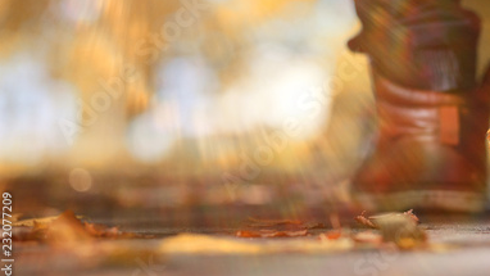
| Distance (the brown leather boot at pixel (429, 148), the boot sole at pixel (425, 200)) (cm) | 4.6 |
